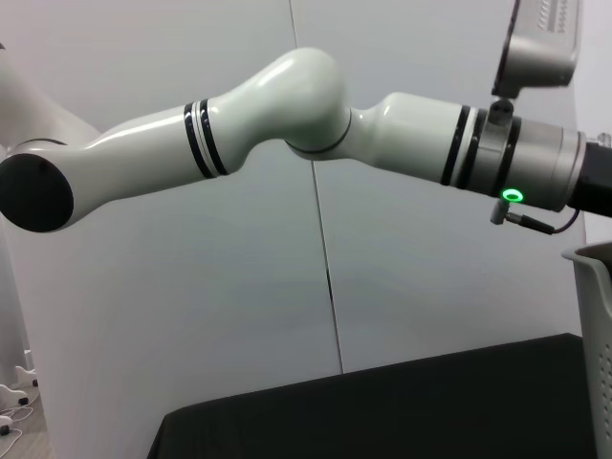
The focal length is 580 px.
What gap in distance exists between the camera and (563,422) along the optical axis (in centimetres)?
63.2

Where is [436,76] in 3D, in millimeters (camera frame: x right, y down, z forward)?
(169, -210, 793)

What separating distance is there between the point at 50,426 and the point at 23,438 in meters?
2.340

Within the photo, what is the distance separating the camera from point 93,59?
0.730 metres

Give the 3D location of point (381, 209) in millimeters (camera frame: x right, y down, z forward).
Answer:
(96, -30, 809)

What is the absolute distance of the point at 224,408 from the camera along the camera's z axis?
771mm

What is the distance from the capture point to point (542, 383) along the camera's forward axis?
2.392 feet

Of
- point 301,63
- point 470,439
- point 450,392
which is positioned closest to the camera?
point 301,63

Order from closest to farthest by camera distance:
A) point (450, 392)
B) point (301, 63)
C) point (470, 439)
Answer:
point (301, 63) → point (470, 439) → point (450, 392)

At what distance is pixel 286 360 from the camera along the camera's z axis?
2.692ft

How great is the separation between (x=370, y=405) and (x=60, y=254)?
0.443 meters

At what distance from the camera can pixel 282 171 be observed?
0.782 m

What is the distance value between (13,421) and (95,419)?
260.1 cm

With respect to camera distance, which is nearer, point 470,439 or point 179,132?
point 179,132

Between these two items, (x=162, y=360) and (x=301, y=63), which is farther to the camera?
(x=162, y=360)

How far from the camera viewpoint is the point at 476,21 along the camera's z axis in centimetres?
79.1

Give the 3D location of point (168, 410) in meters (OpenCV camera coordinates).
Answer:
(-0.198, 0.248, 0.805)

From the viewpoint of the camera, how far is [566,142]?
403 millimetres

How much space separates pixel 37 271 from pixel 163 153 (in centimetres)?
43.1

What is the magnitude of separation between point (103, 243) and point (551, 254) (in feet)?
2.069

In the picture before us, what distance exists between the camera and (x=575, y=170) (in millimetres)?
397

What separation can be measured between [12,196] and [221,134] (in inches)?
6.02

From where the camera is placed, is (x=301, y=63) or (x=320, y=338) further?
(x=320, y=338)
